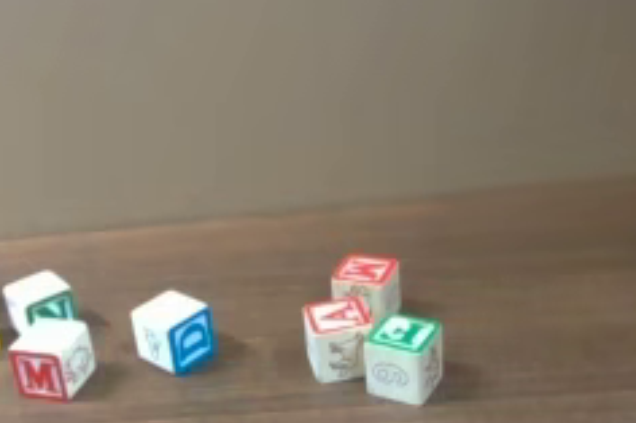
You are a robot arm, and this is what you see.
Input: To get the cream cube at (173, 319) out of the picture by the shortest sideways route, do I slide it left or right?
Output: Left
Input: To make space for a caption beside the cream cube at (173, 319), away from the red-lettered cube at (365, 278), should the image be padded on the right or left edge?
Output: Left
